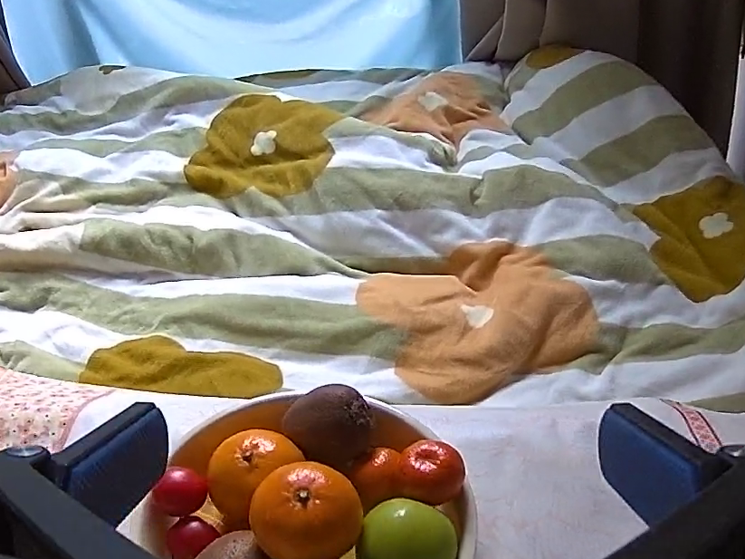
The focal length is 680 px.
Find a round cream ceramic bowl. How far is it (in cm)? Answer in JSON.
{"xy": [395, 429], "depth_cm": 42.2}
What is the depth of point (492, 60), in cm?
136.7
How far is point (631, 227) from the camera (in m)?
0.884
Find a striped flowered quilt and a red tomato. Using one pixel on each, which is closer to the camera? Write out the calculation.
Striped flowered quilt: pixel (530, 234), depth ~ 88.9 cm
Red tomato: pixel (430, 467), depth ~ 36.4 cm
Depths: 36.4 < 88.9
Closer to the camera: red tomato
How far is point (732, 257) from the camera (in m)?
0.804
